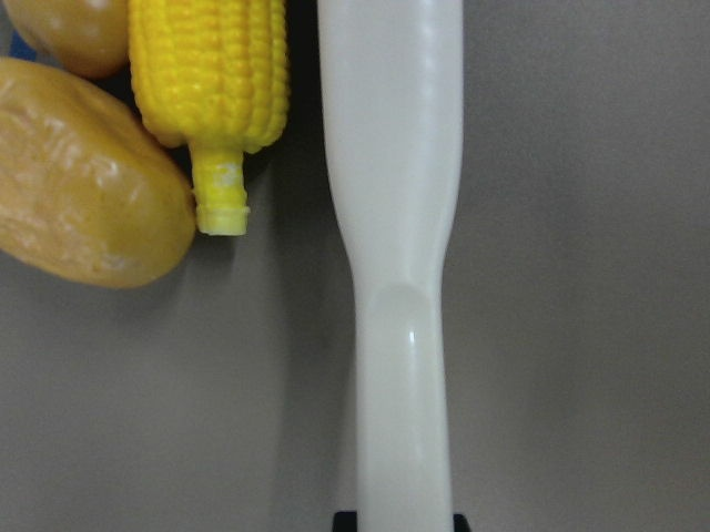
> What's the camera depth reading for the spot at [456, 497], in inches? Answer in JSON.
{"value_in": 8}
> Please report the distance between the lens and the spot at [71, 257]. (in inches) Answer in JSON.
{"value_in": 6}
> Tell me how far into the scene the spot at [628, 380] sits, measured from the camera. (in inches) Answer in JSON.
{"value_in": 8}
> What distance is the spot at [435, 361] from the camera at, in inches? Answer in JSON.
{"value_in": 5}
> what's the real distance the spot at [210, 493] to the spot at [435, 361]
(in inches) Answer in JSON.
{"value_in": 5}
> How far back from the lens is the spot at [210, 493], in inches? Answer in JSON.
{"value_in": 8}
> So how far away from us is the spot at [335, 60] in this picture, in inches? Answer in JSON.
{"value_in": 5}
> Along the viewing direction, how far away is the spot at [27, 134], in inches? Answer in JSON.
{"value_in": 6}
